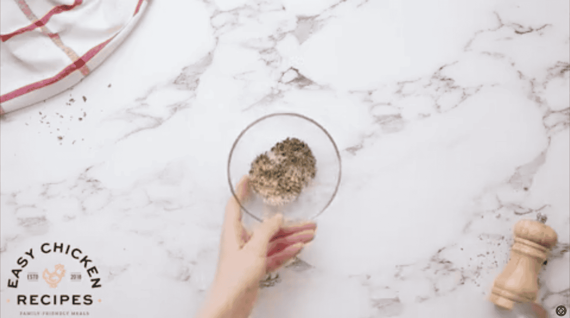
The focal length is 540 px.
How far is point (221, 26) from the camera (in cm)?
70.1
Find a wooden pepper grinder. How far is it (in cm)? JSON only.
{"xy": [523, 264], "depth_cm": 66.7}
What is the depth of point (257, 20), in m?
0.699
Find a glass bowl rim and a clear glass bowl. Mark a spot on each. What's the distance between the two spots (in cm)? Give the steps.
Glass bowl rim: at (276, 115), depth ~ 66.2 cm
Clear glass bowl: at (265, 142), depth ~ 66.3 cm
Offset across the image ~ 3.6 cm
Depth offset = 66.3 - 66.2 = 0.1 cm
Straight-line distance = sqrt(offset across the image**2 + depth offset**2) = sqrt(3.6**2 + 0.1**2) = 3.6 cm
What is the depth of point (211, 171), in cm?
70.6
